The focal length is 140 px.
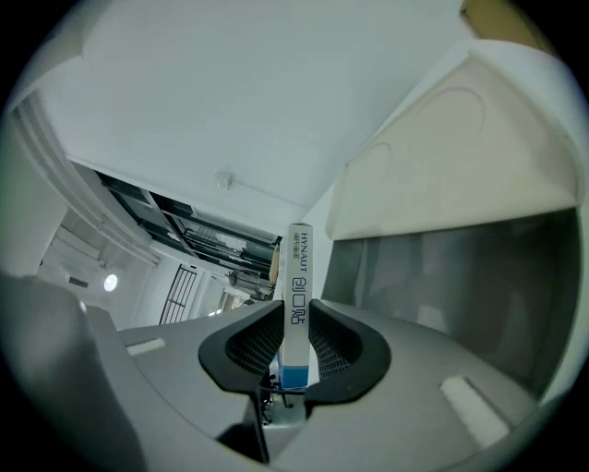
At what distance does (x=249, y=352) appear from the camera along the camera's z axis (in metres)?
0.065

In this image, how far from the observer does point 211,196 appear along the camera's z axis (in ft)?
2.677

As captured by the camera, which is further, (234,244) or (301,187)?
(234,244)

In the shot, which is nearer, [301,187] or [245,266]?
[301,187]

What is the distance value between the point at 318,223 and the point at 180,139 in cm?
77.1

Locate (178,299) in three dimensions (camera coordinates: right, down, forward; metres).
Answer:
(-3.906, 2.181, 3.688)

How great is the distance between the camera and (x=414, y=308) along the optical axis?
0.094 meters

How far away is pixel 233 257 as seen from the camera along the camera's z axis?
2.729m

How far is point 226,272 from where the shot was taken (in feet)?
12.226

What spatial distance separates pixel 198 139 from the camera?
48.2 centimetres

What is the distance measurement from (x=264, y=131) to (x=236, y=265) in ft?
10.750

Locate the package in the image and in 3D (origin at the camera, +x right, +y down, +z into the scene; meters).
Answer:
[297, 275], at (0.002, 0.030, 0.103)

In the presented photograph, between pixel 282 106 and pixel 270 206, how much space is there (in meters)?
0.537

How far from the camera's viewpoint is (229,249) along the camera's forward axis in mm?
2446

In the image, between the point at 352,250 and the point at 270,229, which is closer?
the point at 352,250

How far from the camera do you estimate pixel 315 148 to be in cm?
47.1

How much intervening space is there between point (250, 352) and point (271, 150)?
0.610 meters

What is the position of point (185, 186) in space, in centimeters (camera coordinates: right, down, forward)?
(-73.6, -33.0, 76.3)
